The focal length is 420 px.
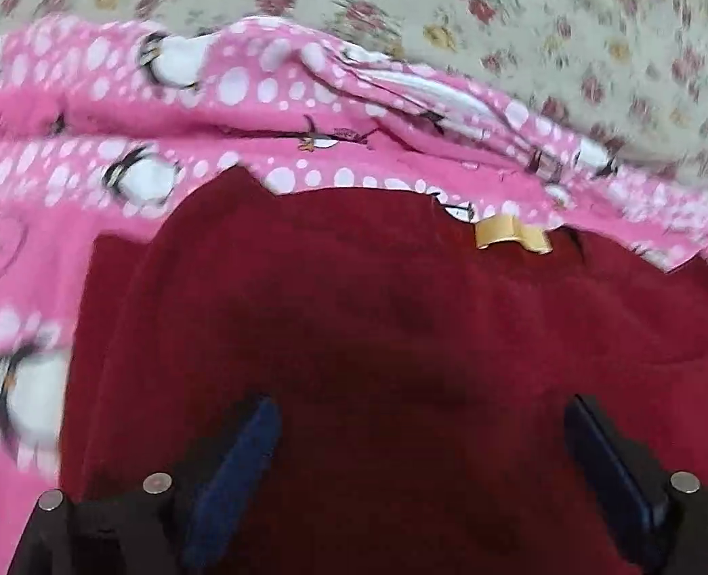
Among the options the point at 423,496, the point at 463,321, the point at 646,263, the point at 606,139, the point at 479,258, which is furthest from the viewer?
the point at 606,139

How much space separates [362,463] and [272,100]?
0.218 m

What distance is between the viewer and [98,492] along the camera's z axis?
96mm

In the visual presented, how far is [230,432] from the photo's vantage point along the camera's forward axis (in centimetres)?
9.5

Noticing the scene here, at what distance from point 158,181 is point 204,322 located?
5.19 inches

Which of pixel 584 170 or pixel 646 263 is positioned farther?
pixel 584 170

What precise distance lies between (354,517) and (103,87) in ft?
0.908

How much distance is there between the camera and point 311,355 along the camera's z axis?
136mm

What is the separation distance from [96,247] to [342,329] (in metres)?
0.121

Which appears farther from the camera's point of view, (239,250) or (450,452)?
(239,250)

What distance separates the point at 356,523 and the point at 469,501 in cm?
3.5

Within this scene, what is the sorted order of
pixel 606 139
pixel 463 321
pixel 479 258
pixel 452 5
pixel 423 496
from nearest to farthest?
1. pixel 423 496
2. pixel 463 321
3. pixel 479 258
4. pixel 452 5
5. pixel 606 139

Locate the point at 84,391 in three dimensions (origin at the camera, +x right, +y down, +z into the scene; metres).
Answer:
(-0.099, 0.036, 0.125)

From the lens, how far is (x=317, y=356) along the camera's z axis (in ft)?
0.448

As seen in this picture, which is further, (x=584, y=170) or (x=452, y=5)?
(x=584, y=170)

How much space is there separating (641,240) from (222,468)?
1.163 feet

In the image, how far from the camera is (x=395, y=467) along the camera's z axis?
4.64 inches

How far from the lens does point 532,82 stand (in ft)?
0.880

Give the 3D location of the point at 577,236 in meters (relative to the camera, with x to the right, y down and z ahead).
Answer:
(0.142, -0.033, 0.238)

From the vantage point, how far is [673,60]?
0.285 metres

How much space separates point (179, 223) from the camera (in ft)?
0.520

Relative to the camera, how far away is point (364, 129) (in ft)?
0.863

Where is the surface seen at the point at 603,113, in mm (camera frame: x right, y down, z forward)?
(202, -147, 280)
